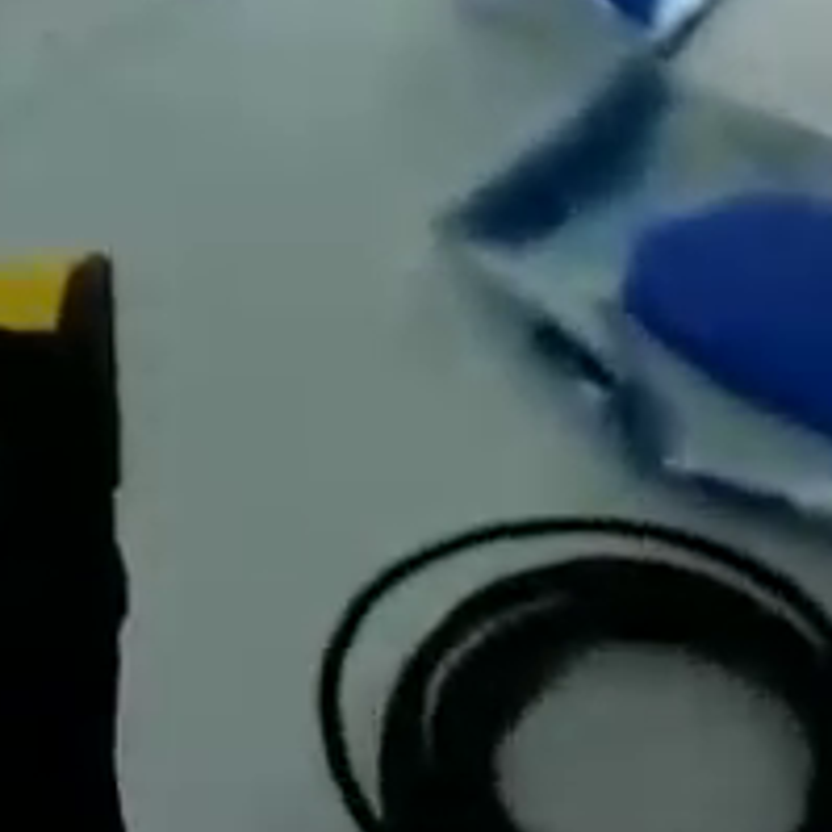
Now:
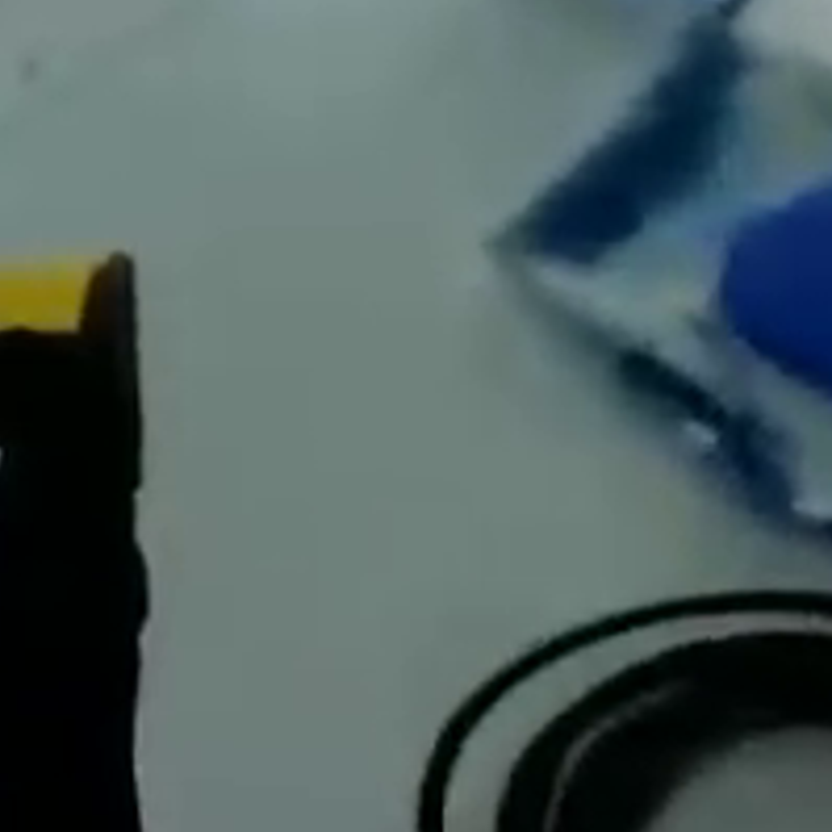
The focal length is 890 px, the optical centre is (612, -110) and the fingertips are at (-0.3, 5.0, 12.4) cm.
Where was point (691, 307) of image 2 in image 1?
[600, 291]
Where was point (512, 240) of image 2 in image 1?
[453, 223]
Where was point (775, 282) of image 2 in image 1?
[672, 278]
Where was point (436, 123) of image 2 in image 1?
[399, 128]
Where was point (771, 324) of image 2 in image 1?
[664, 311]
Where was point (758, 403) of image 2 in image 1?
[645, 374]
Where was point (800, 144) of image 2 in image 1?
[711, 168]
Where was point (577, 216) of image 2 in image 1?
[511, 208]
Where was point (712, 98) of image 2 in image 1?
[637, 124]
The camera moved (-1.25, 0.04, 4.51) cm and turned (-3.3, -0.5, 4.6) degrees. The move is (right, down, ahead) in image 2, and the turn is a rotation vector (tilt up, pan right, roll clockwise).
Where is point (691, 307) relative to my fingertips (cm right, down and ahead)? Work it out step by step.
Match in image 1: (600, 291)
Lens distortion: large, but it has little effect on this depth
With the camera's turn undone = (600, 291) rotated by (3.3, 0.5, -4.6) degrees = (637, 230)
Disparity in y = 230 - 307 = -77 px
Pixels from centre = 230 - (-110) = 340 px
Depth = (focal length · move down - pixels from centre · move ahead) / disparity = (890 · 0.04 - 340 · 4.51) / (-77) = (35.6 - 1533.4) / (-77) = -1497.8 / (-77) = 19.5 cm
Right of the camera ≈ 1.9 cm
Down from the camera ≈ 10.0 cm
Offset = (right, down, depth) - fingertips = (1.9, 10.0, 19.5) - (-0.3, 5.0, 12.4) = (2.2, 5.0, 7.1) cm
Between the fingers? no
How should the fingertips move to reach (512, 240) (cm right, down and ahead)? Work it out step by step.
Match in image 1: (453, 223)
Lens distortion: too large to triangulate
Estimated depth ≈ 20.6 cm
Right of the camera ≈ -2.5 cm
Down from the camera ≈ 8.6 cm
Offset = (right, down, depth) - fingertips = (-2.5, 8.6, 20.6) - (-0.3, 5.0, 12.4) = (-2.2, 3.6, 8.2) cm
Between the fingers? no
